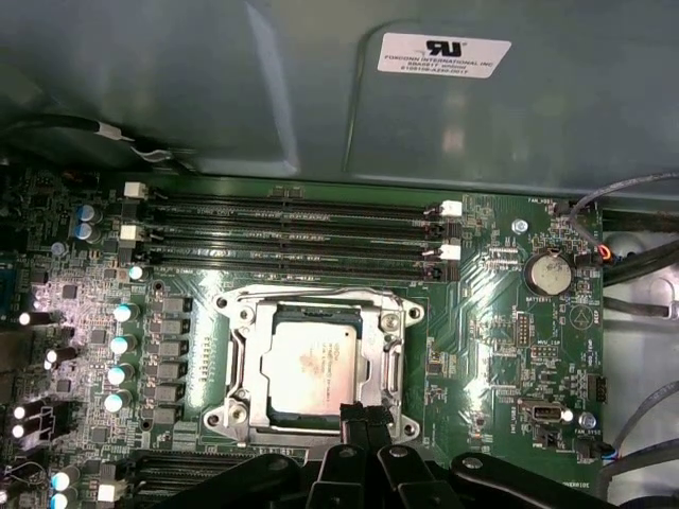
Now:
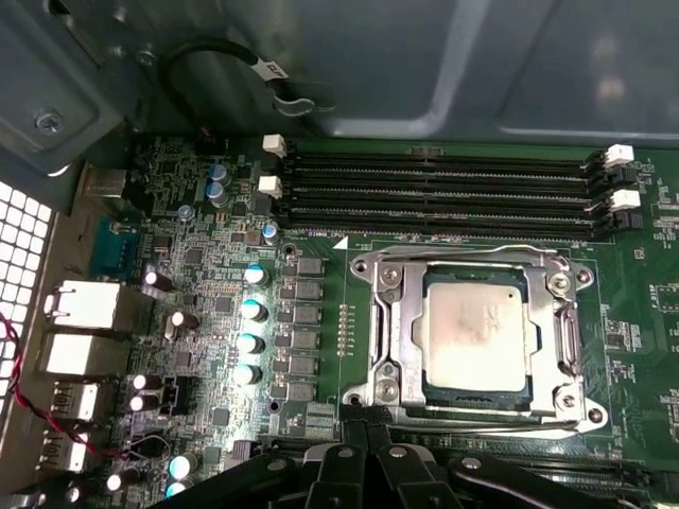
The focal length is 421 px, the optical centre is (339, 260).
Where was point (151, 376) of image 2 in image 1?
[32, 404]
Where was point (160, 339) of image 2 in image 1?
[42, 369]
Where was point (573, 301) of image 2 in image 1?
[401, 338]
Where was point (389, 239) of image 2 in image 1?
[249, 276]
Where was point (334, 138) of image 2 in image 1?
[203, 175]
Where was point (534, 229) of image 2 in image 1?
[377, 270]
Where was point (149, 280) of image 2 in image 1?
[23, 320]
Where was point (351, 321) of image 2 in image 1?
[213, 352]
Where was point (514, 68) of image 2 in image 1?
[341, 144]
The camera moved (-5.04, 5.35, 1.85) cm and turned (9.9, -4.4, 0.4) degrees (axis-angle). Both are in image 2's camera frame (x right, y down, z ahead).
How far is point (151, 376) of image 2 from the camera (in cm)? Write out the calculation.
Match in image 1: (32, 404)
Lens distortion: small
Without the rotation = (32, 404) rotated by (-9.9, 4.4, -0.4) degrees = (59, 483)
Disparity in y = 483 − 376 = 107 px
Pixels from centre = 483 − 260 = 223 px
Depth = (focal length × move down − pixels from centre × move ahead) / disparity = (421 × 5.35 − 223 × 1.85) / 107 = (2252.35 − 412.55) / 107 = 1839.8 / 107 = 17.2 cm
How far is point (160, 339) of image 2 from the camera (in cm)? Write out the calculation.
Match in image 1: (42, 369)
Lens distortion: small
Without the rotation = (42, 369) rotated by (-9.9, 4.4, -0.4) degrees = (73, 445)
Disparity in y = 445 − 339 = 106 px
Pixels from centre = 445 − 260 = 185 px
Depth = (focal length × move down − pixels from centre × move ahead) / disparity = (421 × 5.35 − 185 × 1.85) / 106 = (2252.35 − 342.25) / 106 = 1910.1 / 106 = 18.0 cm
